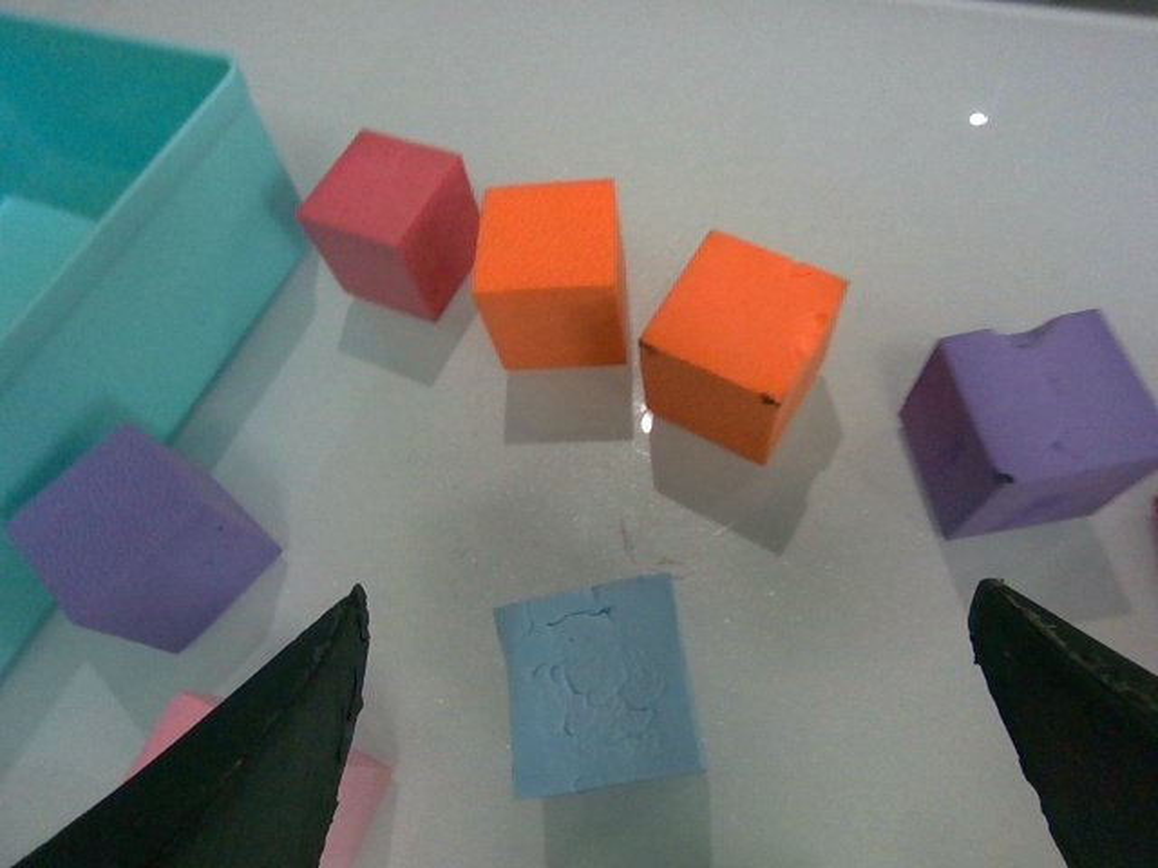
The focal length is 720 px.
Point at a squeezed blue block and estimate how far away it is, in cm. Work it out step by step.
Location: (597, 673)
Edges: (577, 591), (610, 783)
Span in pixels = sqrt((610 - 577)**2 + (783 - 591)**2) = 195 px
Actual span ~ 5.9 cm
Distance = focal length * actual span / span in pixels = 720 * 5.9 / 195 = 21.8 cm
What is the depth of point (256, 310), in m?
0.39
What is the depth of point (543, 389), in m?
0.35
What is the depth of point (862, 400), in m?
0.33
